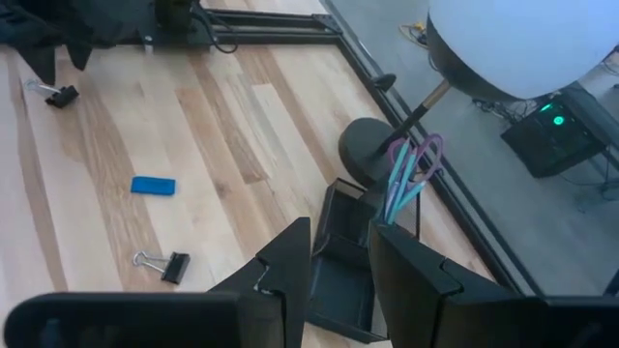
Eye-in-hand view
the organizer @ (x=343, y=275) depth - 43.6 cm
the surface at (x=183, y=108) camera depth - 47.6 cm
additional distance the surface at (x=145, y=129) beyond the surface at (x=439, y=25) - 8.2 cm
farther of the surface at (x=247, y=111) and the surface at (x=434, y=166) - The surface at (x=247, y=111)
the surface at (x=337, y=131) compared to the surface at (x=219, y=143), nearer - The surface at (x=219, y=143)
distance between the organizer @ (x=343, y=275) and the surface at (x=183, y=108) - 34.3 cm
